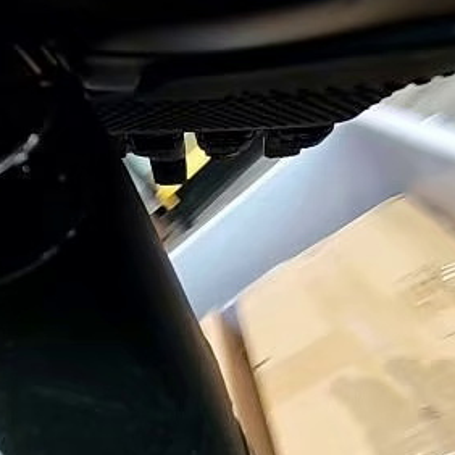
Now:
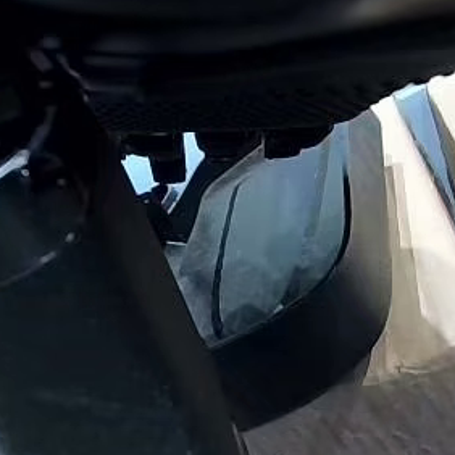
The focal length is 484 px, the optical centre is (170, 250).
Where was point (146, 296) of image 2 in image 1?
on the gripper
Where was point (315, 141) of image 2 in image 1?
on the gripper
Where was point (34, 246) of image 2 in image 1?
on the gripper
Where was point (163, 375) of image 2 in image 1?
on the gripper
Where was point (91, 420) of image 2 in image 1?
on the gripper
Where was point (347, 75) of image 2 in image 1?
on the gripper
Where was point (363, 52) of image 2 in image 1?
on the gripper
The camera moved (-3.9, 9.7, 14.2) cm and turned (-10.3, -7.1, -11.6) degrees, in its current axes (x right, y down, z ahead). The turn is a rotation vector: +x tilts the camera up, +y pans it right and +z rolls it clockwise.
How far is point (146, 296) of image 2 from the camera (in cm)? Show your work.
In image 1: it moves with the camera, so can't triangulate
Estimated depth ~ 7.3 cm
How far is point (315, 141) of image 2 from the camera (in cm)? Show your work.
In image 1: it moves with the camera, so can't triangulate
Estimated depth ~ 10.6 cm
